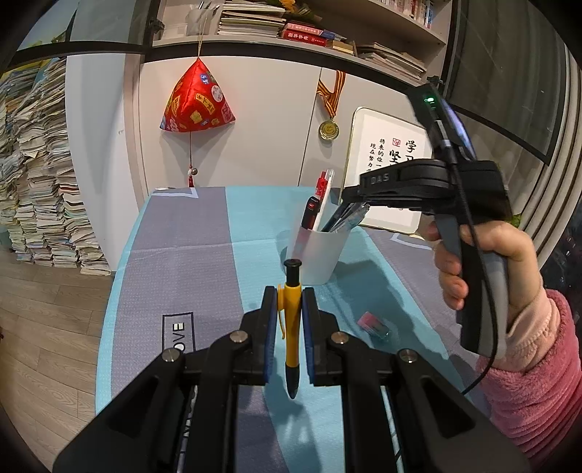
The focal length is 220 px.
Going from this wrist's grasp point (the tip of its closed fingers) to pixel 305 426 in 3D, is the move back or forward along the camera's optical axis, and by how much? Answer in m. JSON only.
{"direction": "forward", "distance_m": 0.025}

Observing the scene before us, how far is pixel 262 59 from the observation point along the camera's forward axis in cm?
45.3

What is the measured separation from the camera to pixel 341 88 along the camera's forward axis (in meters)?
0.547

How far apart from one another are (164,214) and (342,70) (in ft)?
2.046

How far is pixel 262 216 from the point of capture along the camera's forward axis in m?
0.403

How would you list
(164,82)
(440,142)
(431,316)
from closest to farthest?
1. (440,142)
2. (431,316)
3. (164,82)

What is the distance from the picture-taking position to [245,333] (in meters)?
0.079

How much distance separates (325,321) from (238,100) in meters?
0.612

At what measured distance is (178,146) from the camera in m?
0.553

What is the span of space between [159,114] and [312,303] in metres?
0.648

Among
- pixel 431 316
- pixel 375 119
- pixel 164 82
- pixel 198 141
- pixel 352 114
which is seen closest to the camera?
pixel 431 316

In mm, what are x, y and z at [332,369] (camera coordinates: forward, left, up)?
(69, -14, -47)

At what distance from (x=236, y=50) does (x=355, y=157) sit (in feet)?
1.466

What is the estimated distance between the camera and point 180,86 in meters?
0.377

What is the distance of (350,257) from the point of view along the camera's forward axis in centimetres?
35.6

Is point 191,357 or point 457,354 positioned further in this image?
point 457,354

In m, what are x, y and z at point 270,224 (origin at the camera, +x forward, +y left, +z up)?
(0.387, 0.038, 0.023)

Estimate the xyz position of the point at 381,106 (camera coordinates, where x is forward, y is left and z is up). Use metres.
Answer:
(0.606, -0.297, 0.437)

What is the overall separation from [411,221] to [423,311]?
214 millimetres

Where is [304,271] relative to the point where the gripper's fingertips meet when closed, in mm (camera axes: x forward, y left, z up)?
(149, -15, -8)

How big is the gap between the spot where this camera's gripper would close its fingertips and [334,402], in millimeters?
147

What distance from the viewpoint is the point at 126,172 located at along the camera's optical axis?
0.493m

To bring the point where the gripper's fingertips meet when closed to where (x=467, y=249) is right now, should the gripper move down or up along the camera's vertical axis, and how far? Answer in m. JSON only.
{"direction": "up", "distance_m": 0.026}

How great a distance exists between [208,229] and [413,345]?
35.3 centimetres

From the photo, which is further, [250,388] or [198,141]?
[198,141]

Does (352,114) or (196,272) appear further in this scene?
(352,114)

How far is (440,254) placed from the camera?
0.476 feet
